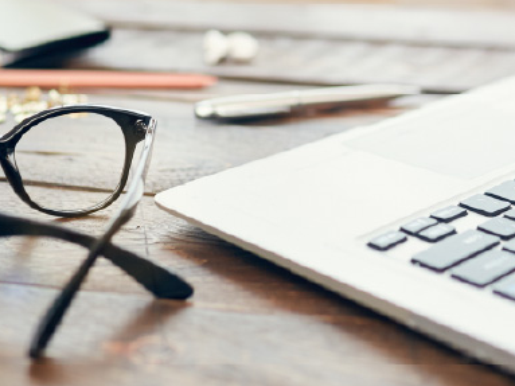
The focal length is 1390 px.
### Test: the eyeglass lens at x=71, y=160 width greater than 0.022 m?
yes

### To grasp the pen at x=297, y=100, what opening width is needed?
Something like 0.012 m.

### Measure the pen at x=297, y=100 for me, longest side.
I make the pen at x=297, y=100 about 0.121 m.

### From this vantage point, how far off is the pen at x=297, y=100?
The camera is 0.760 m from the pen at x=297, y=100.

